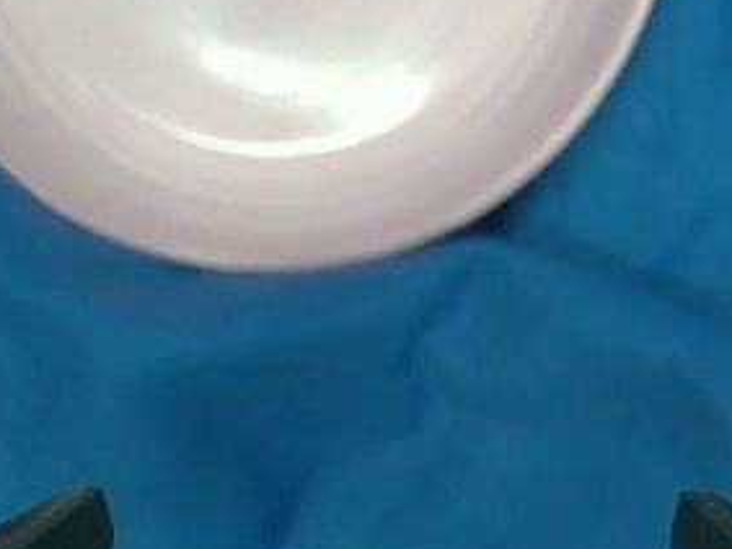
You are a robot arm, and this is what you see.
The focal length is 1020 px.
Prompt: how far away is pixel (115, 94) from the camera in this shot
Measure in centimeters. Roughly is fine. Format: JSON
Response: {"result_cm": 28}

Prompt: What's the 3D distance pixel (40, 208) to pixel (86, 319) in centimeters? Roughly is fine. Format: JSON
Response: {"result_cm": 3}

Prompt: What's the camera depth reading for pixel (689, 273) in centimeters? Roughly is fine. Format: JSON
Response: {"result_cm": 27}

Prompt: How far does the camera sit from pixel (86, 319) in centimeters? Roughly is fine. Format: JSON
Response: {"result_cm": 26}

Prompt: Let me know whether pixel (278, 493) is farther from the camera than 20cm. Format: JSON
Response: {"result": true}

Prompt: Between pixel (689, 273) and pixel (397, 470), what's the distance in centimeters? Roughly is fine. Format: JSON
Response: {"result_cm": 10}

Prompt: Report the depth value at pixel (637, 369). Measure in centimeters. Roughly is fine. Format: JSON
Response: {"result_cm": 27}

Prompt: What depth would a depth sensor at the camera report for pixel (397, 470) in centimeters? Roughly is fine. Format: JSON
Response: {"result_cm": 28}

